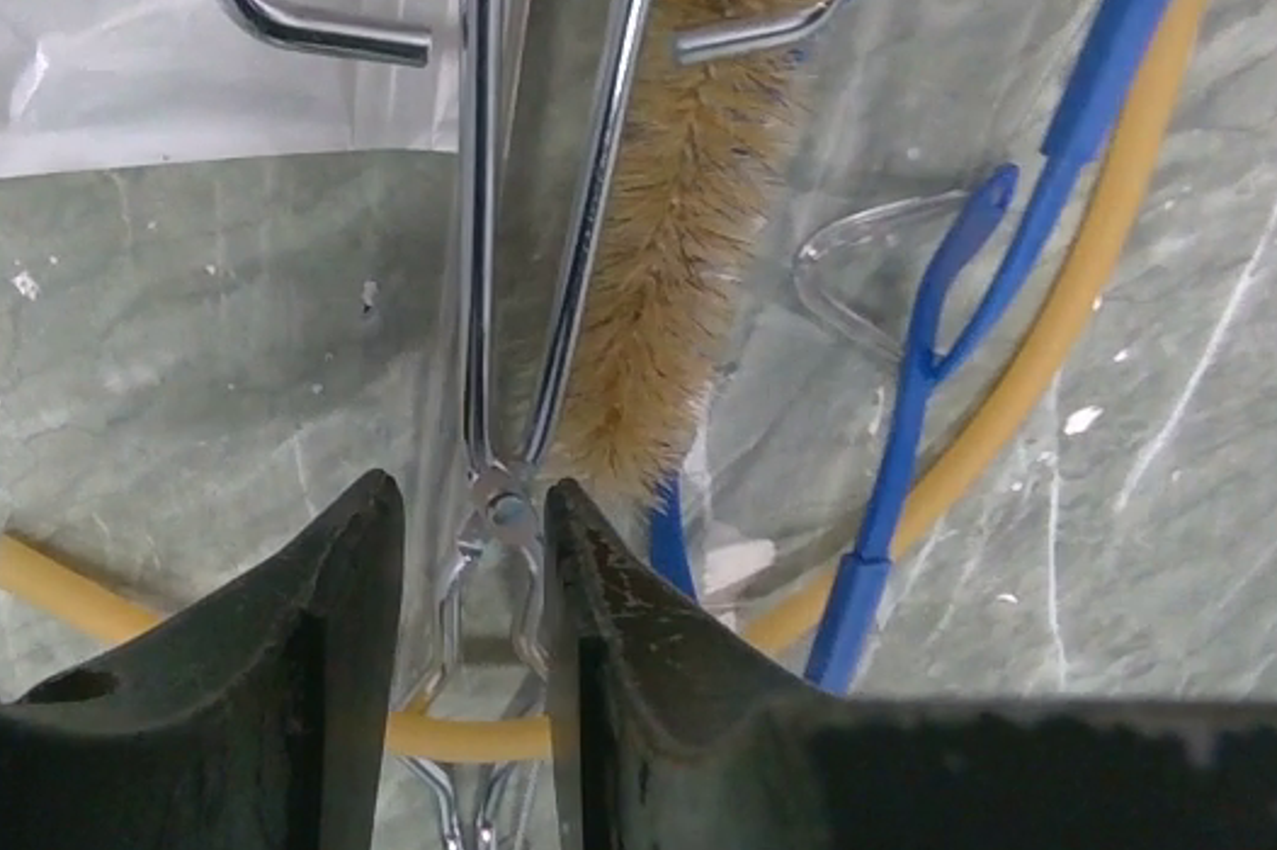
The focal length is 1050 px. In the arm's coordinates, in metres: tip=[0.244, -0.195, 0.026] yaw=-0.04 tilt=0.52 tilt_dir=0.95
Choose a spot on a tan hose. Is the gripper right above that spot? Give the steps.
Tan hose: at (443, 739)
Where the gripper would land: (434, 414)
Gap right in the image ≈ 0.000 m
Gap up in the image ≈ -0.068 m
Image right, in the arm's axes = (cos(yaw), sin(yaw)) = (cos(-0.04), sin(-0.04)) = (0.999, -0.040)
Image up, in the arm's axes = (-sin(yaw), cos(yaw)) = (0.040, 0.999)
Move = gap right * image right + gap up * image up = 0.000 * (0.999, -0.040) + (-0.068) * (0.040, 0.999) = (-0.003, -0.068) m
Target = tip + move = (0.244, -0.195) + (-0.003, -0.068) = (0.241, -0.263) m
Distance to move = sqrt((-0.003)^2 + (-0.068)^2) = 0.068 m
Lined up (within 0.02 m)? 0.068 >= 0.02, so no
